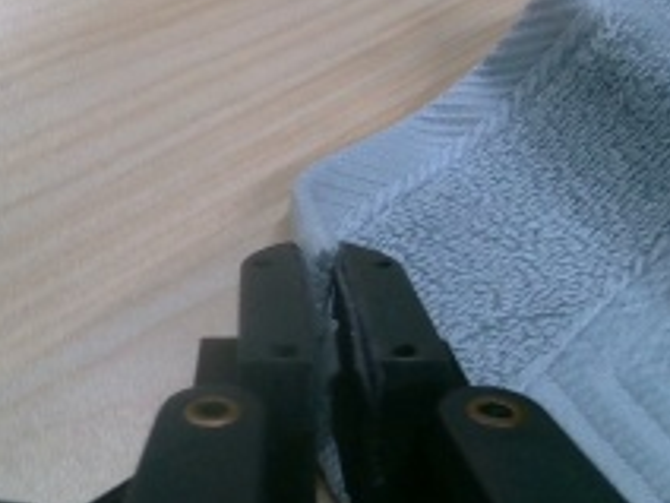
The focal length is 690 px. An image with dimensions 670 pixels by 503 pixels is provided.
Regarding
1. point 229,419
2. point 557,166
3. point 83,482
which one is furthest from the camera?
point 557,166

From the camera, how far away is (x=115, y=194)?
0.406 ft

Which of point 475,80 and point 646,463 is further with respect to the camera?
point 475,80

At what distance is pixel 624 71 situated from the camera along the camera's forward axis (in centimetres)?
14.7

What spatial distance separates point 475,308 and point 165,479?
2.78 inches

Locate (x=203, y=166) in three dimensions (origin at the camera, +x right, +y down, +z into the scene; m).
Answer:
(-0.026, -0.017, 0.134)

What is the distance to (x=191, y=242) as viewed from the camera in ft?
0.406

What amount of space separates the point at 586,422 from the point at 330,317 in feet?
0.142

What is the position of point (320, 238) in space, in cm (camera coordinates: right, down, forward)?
(-0.3, -0.2, 11.5)

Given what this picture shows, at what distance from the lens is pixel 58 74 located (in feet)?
0.441

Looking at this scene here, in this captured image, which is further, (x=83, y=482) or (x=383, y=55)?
(x=383, y=55)

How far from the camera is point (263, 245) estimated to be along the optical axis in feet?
0.407

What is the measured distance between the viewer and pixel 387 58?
0.553 ft

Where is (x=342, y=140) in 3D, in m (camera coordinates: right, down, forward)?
(0.001, -0.024, 0.149)

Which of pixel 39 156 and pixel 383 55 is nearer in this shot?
pixel 39 156

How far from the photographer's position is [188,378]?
0.110 meters

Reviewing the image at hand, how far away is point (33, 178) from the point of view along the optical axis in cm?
12.0

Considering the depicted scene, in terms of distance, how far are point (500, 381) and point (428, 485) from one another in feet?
0.117

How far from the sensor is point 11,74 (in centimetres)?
13.1

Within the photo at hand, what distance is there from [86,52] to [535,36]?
9.6 centimetres

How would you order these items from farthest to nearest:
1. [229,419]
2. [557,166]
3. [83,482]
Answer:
[557,166] > [83,482] > [229,419]

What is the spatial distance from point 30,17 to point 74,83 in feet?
0.069

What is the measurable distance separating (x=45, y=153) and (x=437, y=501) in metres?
0.093
